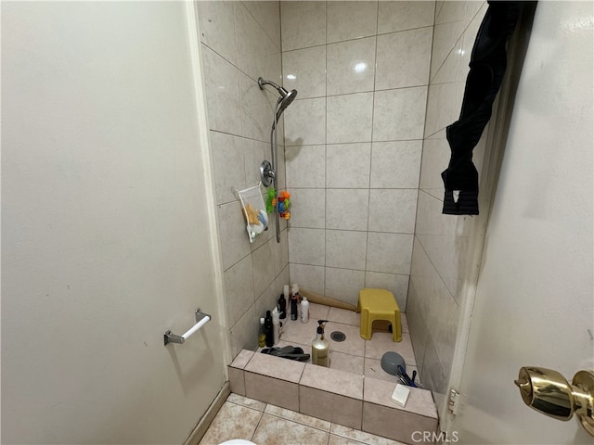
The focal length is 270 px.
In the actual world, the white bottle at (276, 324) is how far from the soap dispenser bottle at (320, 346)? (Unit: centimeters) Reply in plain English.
The distance from the white bottle at (276, 324) to the soap dispenser bottle at (320, 346) is 29.2 cm.
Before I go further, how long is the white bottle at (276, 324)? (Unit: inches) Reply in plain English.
The length of the white bottle at (276, 324) is about 7.3 in.
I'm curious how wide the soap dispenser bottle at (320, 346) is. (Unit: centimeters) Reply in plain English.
The estimated width of the soap dispenser bottle at (320, 346) is 7.4 cm.
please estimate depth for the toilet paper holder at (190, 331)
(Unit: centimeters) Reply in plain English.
Relative to the camera, the toilet paper holder at (190, 331) sits at a depth of 87.2 cm.
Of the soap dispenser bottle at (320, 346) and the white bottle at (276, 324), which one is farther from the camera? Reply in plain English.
Between the white bottle at (276, 324) and the soap dispenser bottle at (320, 346), the one lying at greater depth is the white bottle.
